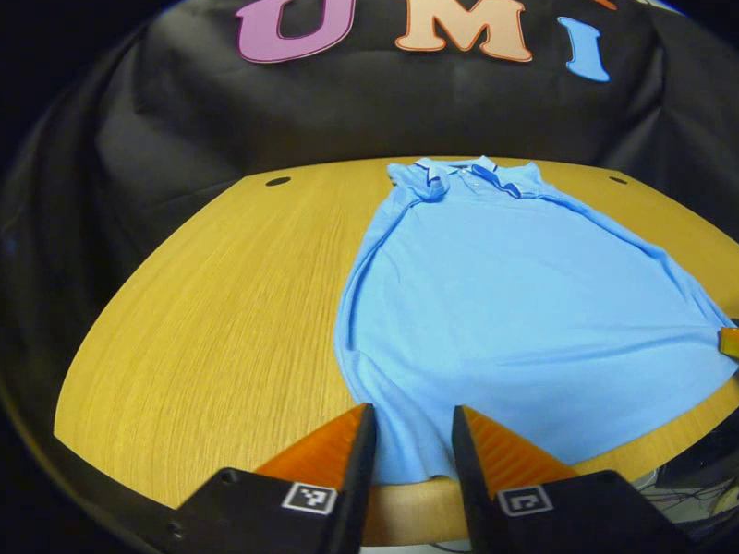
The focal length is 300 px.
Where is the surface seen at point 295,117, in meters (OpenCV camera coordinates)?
(-0.188, -0.417, 0.578)

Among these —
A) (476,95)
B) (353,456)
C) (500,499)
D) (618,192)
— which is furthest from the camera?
(476,95)

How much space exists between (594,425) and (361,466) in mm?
132

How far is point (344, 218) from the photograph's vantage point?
367mm

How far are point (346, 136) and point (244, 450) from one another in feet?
2.255

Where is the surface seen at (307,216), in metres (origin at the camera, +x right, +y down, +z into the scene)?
(-0.087, -0.093, 0.389)

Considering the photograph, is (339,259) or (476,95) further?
(476,95)

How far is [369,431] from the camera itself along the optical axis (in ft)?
0.384

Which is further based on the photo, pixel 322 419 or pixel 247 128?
pixel 247 128

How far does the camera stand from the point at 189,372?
0.180m

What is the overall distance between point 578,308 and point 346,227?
263mm

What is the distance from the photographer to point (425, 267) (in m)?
0.257

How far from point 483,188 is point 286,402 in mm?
416

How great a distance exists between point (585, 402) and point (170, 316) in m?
0.343

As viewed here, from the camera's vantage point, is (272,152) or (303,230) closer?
(303,230)

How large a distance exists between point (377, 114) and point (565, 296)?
0.601 m

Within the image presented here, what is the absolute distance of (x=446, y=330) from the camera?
0.632 feet

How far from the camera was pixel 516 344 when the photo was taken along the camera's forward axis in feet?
0.560

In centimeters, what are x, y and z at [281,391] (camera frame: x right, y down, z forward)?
(-5.7, 7.8, 16.5)

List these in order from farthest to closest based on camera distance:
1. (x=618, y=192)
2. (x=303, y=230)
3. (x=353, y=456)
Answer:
(x=618, y=192)
(x=303, y=230)
(x=353, y=456)

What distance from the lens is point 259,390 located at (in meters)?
0.166

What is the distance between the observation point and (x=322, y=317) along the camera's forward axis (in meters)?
0.218

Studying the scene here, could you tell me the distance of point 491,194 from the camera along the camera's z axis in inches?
15.55
